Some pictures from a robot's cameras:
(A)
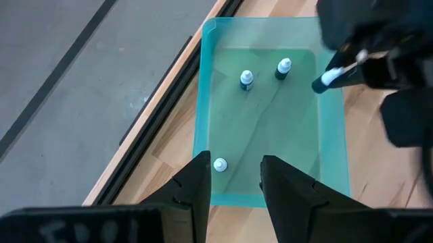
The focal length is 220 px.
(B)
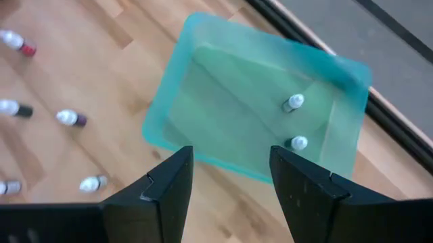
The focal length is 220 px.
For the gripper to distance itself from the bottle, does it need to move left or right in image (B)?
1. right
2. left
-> 1
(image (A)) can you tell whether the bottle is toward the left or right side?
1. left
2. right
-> 2
